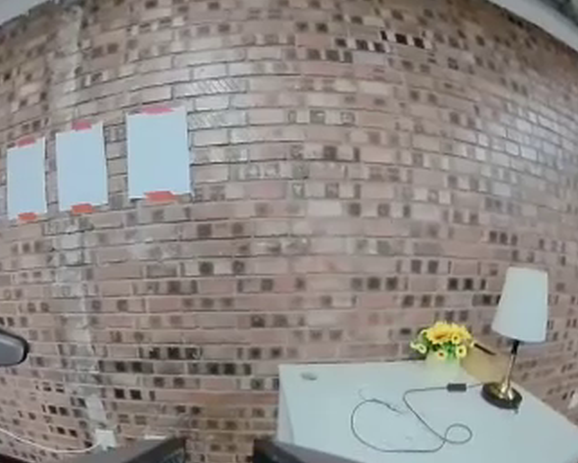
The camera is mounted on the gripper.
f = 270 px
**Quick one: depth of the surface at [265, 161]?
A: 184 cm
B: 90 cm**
B

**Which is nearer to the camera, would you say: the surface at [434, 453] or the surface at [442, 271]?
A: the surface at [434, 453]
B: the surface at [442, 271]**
A

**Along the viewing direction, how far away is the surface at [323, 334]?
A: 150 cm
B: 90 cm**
B

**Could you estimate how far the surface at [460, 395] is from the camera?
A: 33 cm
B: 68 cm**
B

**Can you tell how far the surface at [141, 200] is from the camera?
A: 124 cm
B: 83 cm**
B

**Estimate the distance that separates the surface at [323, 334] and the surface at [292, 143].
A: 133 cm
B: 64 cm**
B

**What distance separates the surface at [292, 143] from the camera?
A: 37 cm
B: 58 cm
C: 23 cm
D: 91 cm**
D

